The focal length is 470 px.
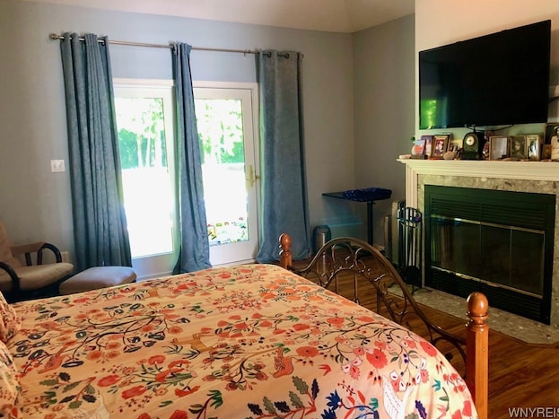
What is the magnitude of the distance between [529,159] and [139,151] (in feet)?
11.2

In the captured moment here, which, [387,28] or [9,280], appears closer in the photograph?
[9,280]

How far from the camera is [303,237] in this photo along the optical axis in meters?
5.50

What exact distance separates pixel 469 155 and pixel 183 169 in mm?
2659

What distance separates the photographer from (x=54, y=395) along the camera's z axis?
1.37m

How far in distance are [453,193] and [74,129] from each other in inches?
132

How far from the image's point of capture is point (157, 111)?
185 inches

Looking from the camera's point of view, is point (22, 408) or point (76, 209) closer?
point (22, 408)

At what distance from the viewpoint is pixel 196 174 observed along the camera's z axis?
4767mm

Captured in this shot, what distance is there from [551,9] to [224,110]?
3.09m

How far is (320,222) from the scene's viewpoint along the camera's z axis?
5788 millimetres

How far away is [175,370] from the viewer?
57.7 inches

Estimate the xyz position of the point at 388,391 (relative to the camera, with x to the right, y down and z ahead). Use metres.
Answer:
(0.34, 0.56, 1.46)

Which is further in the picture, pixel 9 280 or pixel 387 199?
pixel 387 199

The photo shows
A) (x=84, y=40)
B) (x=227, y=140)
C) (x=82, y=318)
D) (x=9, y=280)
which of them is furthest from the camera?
(x=227, y=140)

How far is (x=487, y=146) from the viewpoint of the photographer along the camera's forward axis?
11.9 ft

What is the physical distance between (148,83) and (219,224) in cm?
164

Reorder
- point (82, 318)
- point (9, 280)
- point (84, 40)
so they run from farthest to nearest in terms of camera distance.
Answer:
point (84, 40) → point (9, 280) → point (82, 318)

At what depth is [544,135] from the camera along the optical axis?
3268 millimetres

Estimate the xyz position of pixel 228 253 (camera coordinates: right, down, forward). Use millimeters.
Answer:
(-573, 493, 5270)

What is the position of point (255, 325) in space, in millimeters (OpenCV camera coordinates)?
(-93, 444, 1802)

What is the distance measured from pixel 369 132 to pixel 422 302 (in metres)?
2.44

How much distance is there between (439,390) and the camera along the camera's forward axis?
1.54m
